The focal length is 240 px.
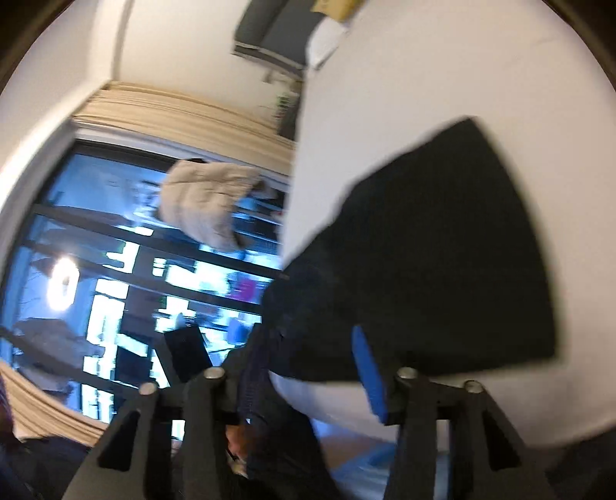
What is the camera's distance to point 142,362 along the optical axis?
6.333 feet

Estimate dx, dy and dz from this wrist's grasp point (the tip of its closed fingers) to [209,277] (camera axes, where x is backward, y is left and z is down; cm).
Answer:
(-274.1, 128.0, 9.5)

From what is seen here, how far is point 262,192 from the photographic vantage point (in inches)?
57.60

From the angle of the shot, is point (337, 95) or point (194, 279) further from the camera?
point (194, 279)

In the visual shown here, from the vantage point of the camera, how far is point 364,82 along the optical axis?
1.471 ft

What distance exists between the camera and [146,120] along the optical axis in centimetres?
145.8

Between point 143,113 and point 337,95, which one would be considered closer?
point 337,95

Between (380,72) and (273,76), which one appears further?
(273,76)

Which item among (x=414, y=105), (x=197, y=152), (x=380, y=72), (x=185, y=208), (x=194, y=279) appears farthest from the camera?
(x=194, y=279)

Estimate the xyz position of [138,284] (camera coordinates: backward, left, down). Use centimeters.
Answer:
(-107.3, 95.4, 10.0)

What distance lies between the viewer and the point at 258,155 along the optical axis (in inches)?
74.04

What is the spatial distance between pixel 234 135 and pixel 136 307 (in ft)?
7.237

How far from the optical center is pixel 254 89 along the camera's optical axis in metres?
1.838

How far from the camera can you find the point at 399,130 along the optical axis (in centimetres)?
29.4

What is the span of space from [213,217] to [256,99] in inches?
62.61

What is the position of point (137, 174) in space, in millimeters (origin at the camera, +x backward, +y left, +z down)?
(-1718, 1652, -897)

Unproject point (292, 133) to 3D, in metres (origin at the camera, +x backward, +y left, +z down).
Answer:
(-1.938, 0.153, -1.232)

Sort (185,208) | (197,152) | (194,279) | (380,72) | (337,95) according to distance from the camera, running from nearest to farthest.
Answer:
(380,72) → (337,95) → (185,208) → (197,152) → (194,279)

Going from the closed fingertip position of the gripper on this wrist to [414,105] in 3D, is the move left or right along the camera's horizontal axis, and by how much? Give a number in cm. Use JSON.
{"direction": "right", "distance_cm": 15.7}

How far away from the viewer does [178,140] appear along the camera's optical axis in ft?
5.207

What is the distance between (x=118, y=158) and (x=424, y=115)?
7.951 ft

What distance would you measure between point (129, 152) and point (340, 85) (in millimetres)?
2051

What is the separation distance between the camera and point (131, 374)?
1.811 meters

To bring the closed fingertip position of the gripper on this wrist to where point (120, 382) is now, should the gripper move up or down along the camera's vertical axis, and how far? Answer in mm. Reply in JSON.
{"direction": "down", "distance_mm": 1196}

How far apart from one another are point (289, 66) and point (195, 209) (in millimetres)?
1521

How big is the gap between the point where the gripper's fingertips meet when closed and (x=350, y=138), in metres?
0.440

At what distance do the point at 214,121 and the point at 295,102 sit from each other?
2.568ft
